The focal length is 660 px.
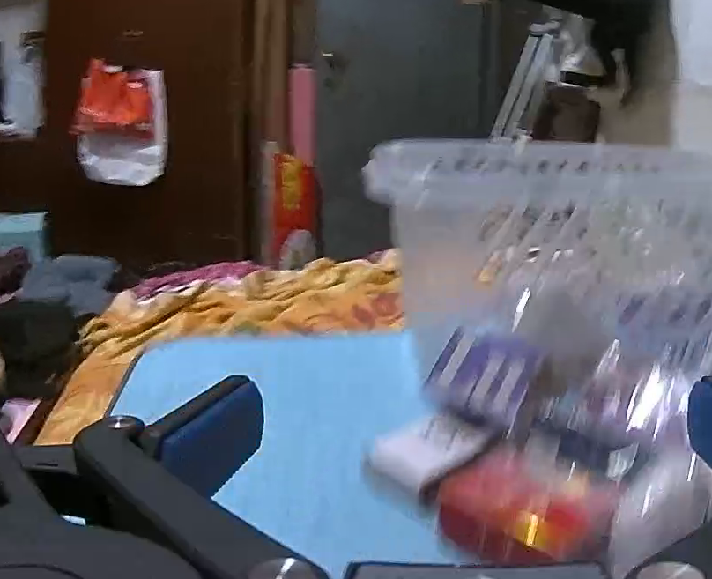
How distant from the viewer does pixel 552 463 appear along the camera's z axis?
0.841 ft

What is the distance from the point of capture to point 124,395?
14.64 inches

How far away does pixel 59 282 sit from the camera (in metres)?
1.406

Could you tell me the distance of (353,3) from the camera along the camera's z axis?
2627 mm

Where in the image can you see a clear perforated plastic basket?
[597, 214]

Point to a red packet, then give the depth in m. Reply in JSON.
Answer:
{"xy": [527, 515], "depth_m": 0.219}

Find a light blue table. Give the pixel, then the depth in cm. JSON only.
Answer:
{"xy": [298, 399], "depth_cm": 37.2}

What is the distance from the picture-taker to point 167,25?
89.95 inches

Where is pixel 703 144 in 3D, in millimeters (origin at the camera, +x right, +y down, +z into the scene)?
(731, -302, 1230)

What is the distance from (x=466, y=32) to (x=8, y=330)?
7.712ft

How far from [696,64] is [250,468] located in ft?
4.388

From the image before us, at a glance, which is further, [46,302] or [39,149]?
[39,149]

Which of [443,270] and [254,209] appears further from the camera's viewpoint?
[254,209]

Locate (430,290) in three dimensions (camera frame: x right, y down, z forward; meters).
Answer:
(0.039, 0.001, 0.343)

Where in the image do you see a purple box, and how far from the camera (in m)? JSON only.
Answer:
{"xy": [483, 374], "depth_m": 0.298}

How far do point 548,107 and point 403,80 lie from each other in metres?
1.003

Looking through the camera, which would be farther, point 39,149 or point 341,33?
point 341,33

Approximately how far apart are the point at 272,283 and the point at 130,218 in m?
1.323

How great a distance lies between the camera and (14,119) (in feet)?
8.558

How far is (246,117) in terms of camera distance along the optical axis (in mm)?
2605

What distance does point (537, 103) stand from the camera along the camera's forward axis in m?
1.920
